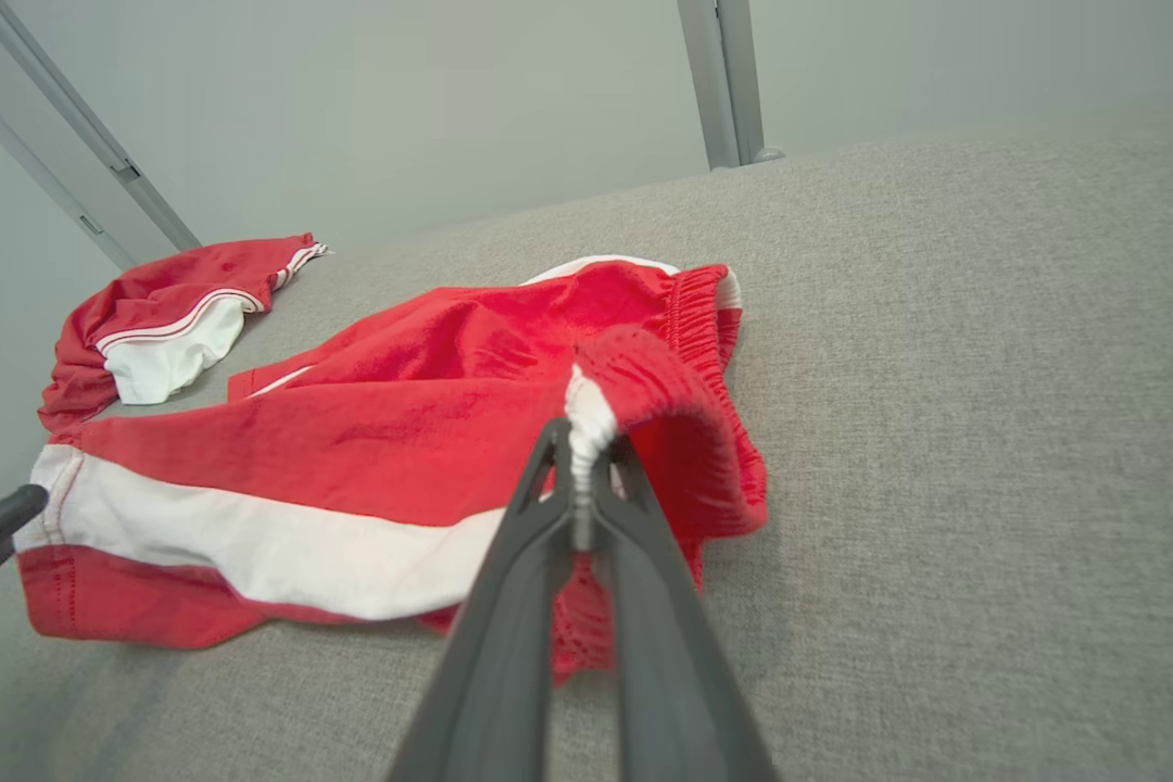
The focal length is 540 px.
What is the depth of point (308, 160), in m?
0.795
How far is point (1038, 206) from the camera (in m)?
0.215
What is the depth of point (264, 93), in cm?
73.7
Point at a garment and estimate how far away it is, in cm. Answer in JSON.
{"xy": [155, 327], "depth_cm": 43.6}
